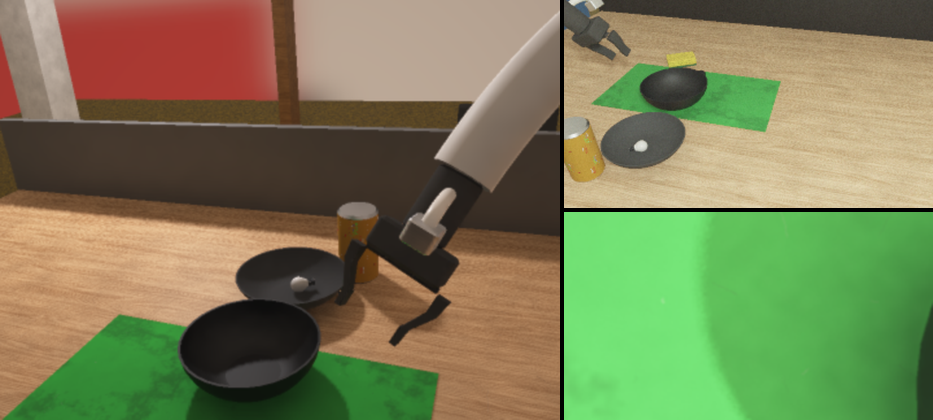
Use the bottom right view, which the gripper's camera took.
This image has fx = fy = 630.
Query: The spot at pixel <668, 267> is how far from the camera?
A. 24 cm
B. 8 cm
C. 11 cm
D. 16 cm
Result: A
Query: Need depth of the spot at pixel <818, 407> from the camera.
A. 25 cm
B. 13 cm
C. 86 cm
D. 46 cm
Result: A
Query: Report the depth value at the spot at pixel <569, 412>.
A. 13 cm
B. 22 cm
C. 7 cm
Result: B
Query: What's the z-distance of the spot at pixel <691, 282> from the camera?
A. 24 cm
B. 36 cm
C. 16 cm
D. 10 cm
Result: A
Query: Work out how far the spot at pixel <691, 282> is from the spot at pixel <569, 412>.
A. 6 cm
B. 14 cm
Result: A
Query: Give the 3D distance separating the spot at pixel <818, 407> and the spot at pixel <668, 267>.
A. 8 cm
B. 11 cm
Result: A
